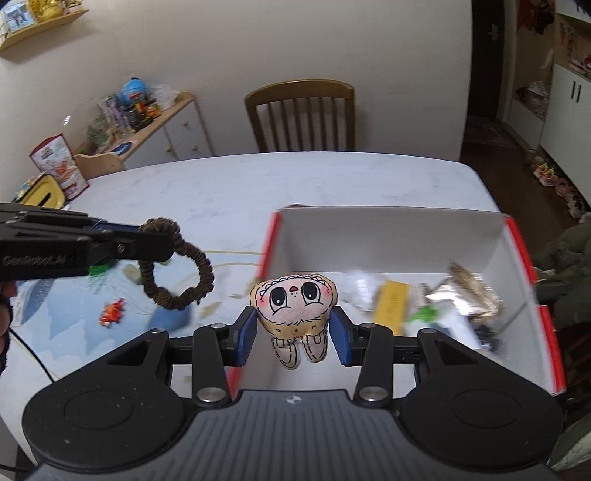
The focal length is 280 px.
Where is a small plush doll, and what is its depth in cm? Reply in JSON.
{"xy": [296, 300], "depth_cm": 14.0}
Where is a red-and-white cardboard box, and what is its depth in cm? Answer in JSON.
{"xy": [388, 237], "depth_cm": 30.8}
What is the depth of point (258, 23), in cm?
85.4
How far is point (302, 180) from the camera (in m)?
0.524
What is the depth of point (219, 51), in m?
0.958
